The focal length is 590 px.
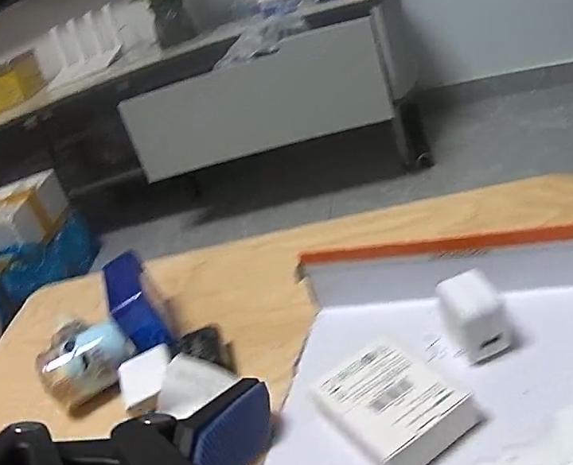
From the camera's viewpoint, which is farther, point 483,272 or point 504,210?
point 504,210

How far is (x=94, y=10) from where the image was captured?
5.345 feet

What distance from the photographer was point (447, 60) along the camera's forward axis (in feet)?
5.426

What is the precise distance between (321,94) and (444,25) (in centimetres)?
58.7

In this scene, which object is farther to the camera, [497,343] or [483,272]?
[483,272]

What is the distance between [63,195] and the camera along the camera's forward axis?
5.005 feet

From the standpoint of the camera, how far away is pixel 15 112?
1.542 m

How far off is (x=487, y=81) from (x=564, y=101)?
0.242 meters

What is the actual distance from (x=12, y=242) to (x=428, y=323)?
1.235 meters

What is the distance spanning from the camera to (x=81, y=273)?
151.3cm

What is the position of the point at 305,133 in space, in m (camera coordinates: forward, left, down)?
(1.306, -0.040, -0.217)

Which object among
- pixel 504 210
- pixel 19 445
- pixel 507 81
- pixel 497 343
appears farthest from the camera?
pixel 507 81

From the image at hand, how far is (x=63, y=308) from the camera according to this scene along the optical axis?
1.884 feet

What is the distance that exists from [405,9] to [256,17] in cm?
47.5

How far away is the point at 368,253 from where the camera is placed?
15.40 inches

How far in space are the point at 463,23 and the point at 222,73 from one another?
76.6 centimetres

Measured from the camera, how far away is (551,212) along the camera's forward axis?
17.42 inches

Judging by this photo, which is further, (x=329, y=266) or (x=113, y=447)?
(x=329, y=266)

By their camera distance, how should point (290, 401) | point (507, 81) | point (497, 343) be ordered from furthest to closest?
point (507, 81)
point (290, 401)
point (497, 343)

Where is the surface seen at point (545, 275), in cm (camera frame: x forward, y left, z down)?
(35.3, -16.4, 2.8)

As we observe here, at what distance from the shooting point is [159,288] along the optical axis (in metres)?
0.541

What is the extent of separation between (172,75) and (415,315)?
1.145 m

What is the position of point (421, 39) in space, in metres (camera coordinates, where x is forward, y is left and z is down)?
(1.626, -0.373, -0.563)
